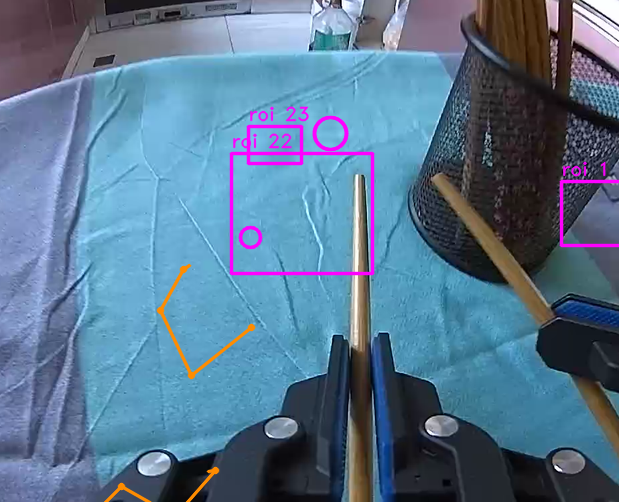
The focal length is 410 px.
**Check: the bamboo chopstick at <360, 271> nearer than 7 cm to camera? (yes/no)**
No

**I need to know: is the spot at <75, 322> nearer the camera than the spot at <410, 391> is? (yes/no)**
No

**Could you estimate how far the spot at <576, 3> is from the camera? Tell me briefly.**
The depth of the spot at <576, 3> is 54.5 cm.

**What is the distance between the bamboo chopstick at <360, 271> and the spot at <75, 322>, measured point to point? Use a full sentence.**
distance from the bamboo chopstick at <360, 271> to the spot at <75, 322> is roughly 11.1 cm

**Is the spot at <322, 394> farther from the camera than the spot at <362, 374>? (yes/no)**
No

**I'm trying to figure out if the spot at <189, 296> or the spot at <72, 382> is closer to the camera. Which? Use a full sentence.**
Between the spot at <189, 296> and the spot at <72, 382>, the one closer to the camera is the spot at <72, 382>.

